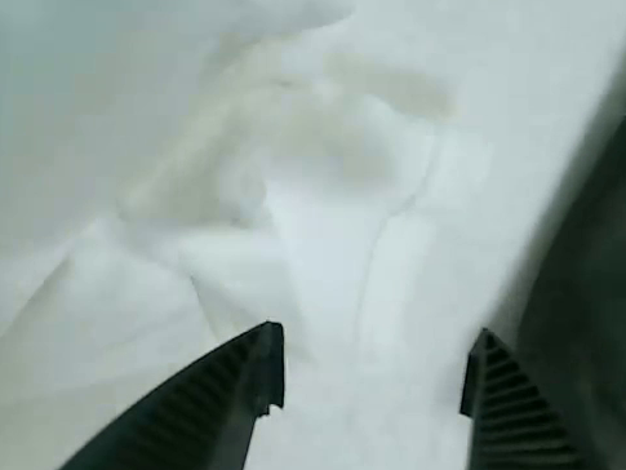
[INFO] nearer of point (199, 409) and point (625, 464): point (199, 409)
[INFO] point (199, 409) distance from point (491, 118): 0.129 metres
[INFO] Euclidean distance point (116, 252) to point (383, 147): 0.092 metres
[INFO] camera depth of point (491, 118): 0.182 metres
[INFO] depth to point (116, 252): 0.190 metres
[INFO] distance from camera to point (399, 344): 0.198 metres
